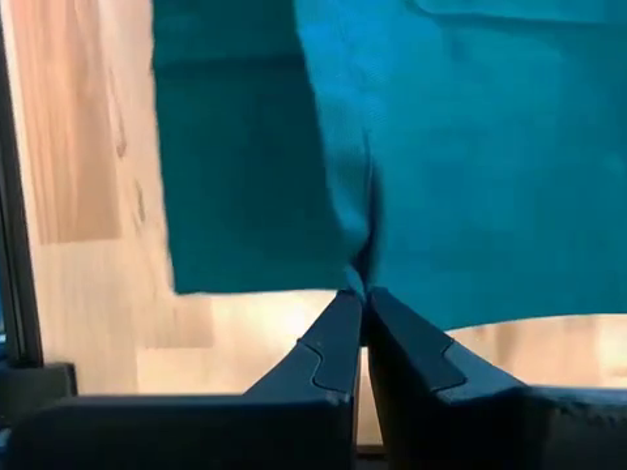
1. Work out how far the spot at pixel 547,294 is from the camera's viewpoint. Roughly is fine. Tell me briefly.
Around 19 centimeters.
2. Work out how far the spot at pixel 93,71 is from the camera's viewpoint. Roughly is fine. Tell me briefly.
Around 21 centimeters.
3. Work out how far the spot at pixel 401,120 is from the camera's viewpoint. Roughly is fine. Tell me briefly.
Around 19 centimeters.
4. Work out how far the spot at pixel 111,327 is from the camera's viewpoint. Roughly is fine. Tell me briefly.
Around 22 centimeters.
